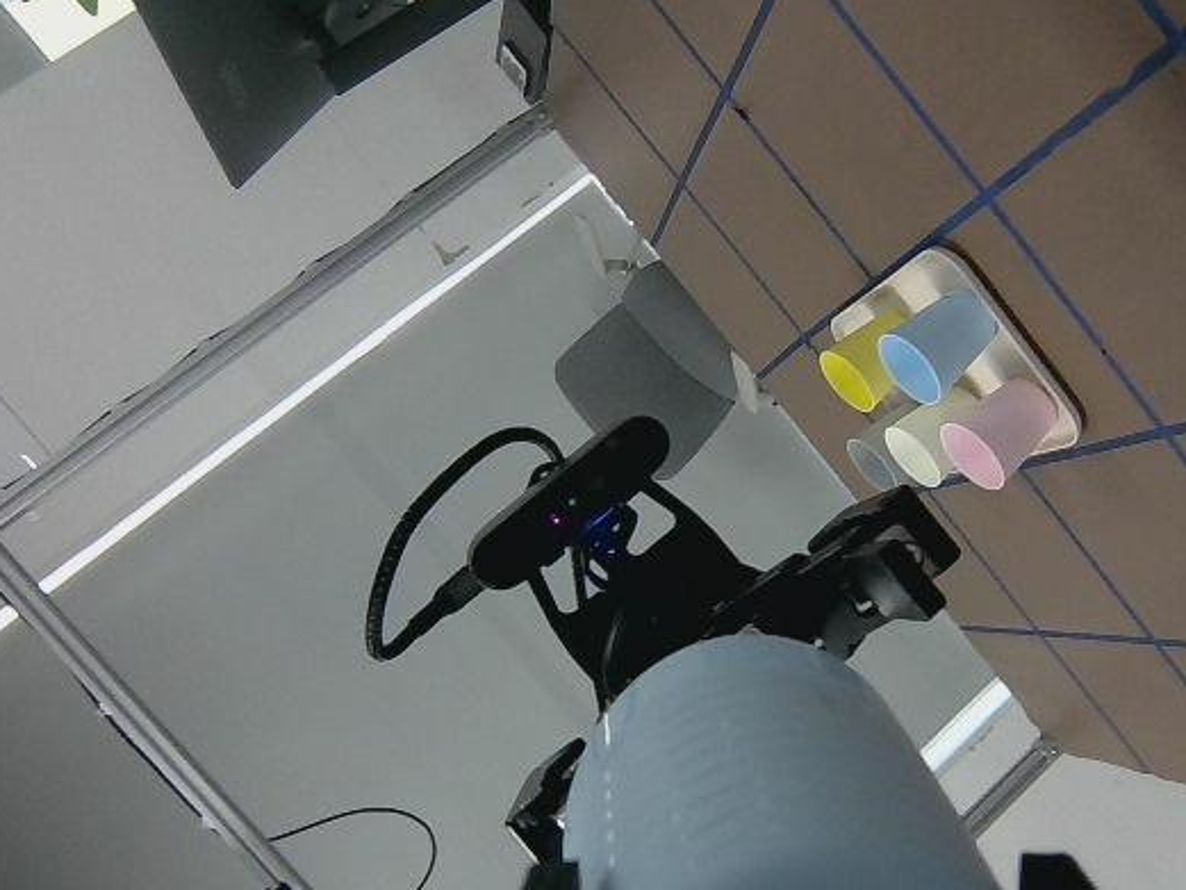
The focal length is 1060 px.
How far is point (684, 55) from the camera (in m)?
1.057
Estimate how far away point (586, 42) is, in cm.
121.6
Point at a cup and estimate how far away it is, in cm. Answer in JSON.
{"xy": [986, 440], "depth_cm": 92.5}
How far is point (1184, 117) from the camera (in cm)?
63.1
